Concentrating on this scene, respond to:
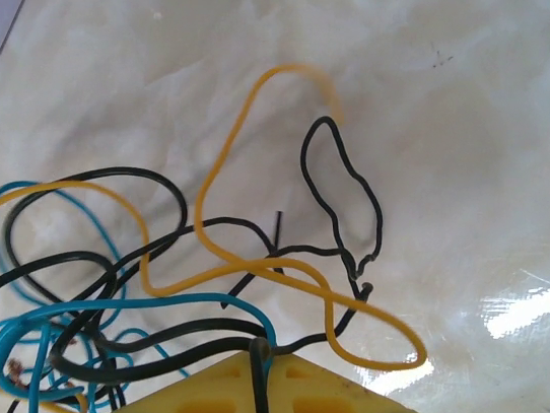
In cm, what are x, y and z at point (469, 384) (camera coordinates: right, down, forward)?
(6.3, 5.8, 12.9)

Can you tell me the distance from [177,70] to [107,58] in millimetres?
27

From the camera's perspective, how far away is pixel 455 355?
128 mm

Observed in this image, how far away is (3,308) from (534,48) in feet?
0.700

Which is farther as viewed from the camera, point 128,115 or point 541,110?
point 128,115

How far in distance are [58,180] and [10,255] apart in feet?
0.135

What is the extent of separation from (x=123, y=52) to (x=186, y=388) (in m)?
0.114

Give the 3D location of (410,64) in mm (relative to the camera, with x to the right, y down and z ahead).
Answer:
(40, -42, 120)

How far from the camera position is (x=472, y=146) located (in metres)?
0.119

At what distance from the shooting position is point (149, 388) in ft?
0.511

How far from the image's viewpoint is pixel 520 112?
116 millimetres

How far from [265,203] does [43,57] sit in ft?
0.320

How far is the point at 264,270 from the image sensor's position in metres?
0.134

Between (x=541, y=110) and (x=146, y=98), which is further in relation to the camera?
(x=146, y=98)

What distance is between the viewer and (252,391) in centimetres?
7.1

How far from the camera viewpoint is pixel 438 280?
0.126 metres

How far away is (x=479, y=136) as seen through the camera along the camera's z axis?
4.67 inches

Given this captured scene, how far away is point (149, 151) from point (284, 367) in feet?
0.302

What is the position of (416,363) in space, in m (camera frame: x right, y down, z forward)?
(0.047, 0.052, 0.131)

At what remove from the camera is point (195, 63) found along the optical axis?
0.436ft

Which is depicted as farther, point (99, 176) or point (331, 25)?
point (99, 176)
